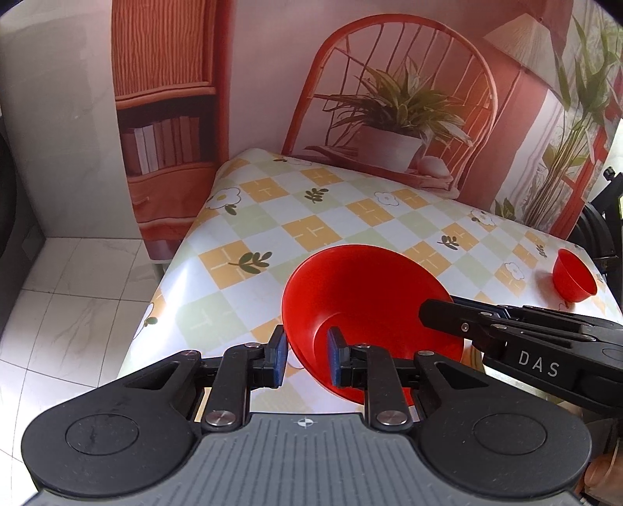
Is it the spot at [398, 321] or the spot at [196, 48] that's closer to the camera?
The spot at [398, 321]
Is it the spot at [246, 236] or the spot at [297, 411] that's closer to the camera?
The spot at [297, 411]
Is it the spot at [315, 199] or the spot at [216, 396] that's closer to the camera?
The spot at [216, 396]
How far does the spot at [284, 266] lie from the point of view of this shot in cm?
32.1 centimeters
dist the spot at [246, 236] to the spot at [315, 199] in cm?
13.1 centimeters
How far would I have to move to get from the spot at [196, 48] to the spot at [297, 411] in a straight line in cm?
52.6 centimeters
